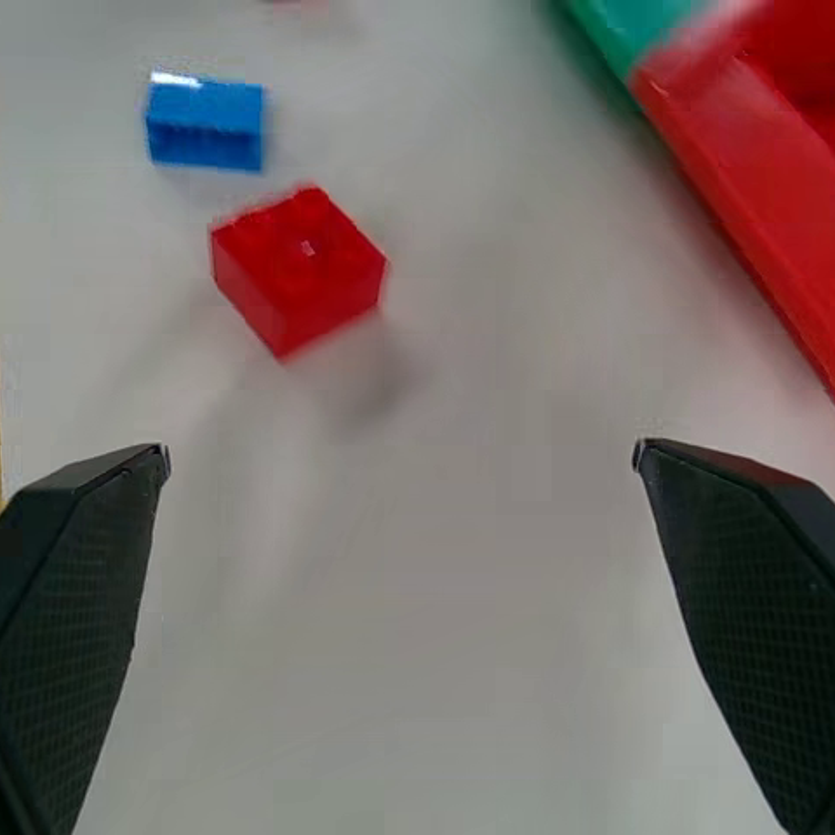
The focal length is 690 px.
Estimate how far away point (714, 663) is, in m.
0.081
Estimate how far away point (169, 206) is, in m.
0.199
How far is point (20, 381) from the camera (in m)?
0.166
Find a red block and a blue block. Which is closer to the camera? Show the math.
Red block: pixel (296, 268), depth ≈ 16.9 cm
Blue block: pixel (206, 122), depth ≈ 19.5 cm
Compare the depths: 16.9 < 19.5
Closer to the camera: red block
